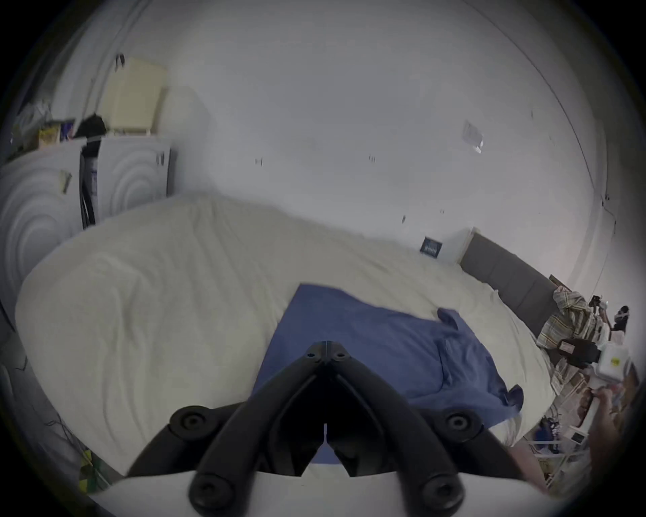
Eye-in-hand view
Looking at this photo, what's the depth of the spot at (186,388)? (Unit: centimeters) 19.0 centimeters.
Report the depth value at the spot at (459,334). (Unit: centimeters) Close to 45.6 centimeters.
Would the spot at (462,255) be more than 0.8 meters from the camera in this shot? yes
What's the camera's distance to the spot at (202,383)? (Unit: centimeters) About 20.7 centimeters.
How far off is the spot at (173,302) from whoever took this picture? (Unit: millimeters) 303 millimeters or so.
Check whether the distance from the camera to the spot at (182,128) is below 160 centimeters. yes
